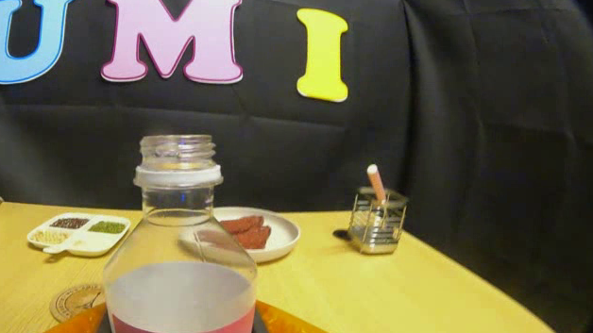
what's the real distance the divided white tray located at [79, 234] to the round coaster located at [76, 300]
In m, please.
0.175 m.

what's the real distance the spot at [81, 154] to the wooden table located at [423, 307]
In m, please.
0.781 m.

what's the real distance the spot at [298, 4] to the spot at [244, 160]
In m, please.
0.528 m.

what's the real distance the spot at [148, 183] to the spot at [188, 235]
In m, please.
0.025 m.

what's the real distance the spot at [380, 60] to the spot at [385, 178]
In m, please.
0.402 m.

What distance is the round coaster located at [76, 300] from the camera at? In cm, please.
21.0 cm.

